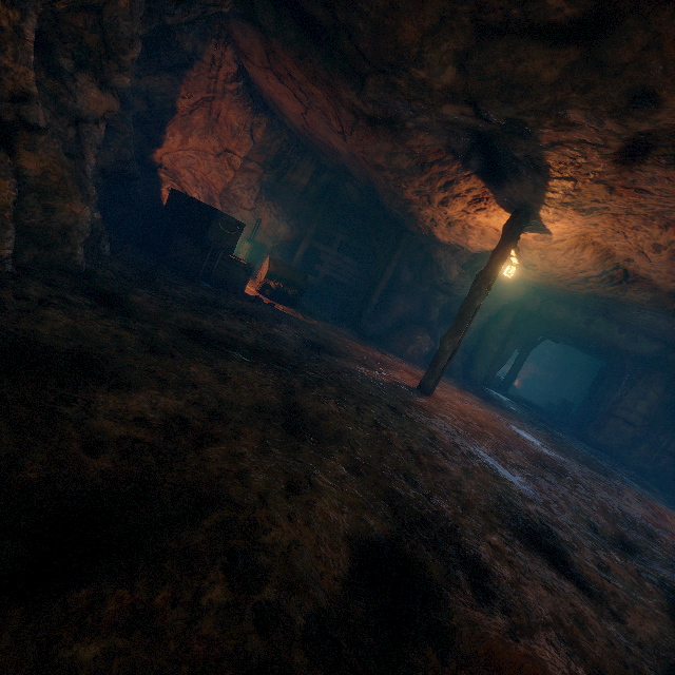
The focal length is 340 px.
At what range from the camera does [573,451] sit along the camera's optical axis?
975 cm

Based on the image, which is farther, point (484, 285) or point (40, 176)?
point (484, 285)

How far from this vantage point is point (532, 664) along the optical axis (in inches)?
69.4

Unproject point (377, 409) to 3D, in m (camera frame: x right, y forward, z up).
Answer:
(0.54, 4.64, -0.99)

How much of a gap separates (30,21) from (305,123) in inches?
283

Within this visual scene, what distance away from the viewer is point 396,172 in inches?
323

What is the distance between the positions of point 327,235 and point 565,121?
11.1 m

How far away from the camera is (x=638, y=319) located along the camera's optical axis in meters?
12.7

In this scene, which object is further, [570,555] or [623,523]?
[623,523]

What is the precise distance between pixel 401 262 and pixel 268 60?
29.2ft

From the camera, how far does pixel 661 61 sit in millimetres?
3117

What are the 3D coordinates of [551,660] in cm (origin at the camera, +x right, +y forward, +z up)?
(119, 189, -181)

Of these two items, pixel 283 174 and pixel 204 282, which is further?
pixel 283 174

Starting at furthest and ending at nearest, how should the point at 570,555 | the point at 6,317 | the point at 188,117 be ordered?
the point at 188,117 > the point at 570,555 > the point at 6,317

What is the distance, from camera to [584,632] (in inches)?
94.6

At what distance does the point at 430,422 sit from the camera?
546cm

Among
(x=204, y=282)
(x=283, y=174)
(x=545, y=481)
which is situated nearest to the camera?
(x=545, y=481)

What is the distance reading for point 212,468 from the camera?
215cm

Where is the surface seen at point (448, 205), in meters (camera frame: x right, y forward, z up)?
(2.99, 9.06, 3.55)

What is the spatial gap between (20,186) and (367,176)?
9.19 metres

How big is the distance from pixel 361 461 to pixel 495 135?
5.93 meters

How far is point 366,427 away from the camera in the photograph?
13.0 feet

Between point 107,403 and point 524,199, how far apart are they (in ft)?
27.0
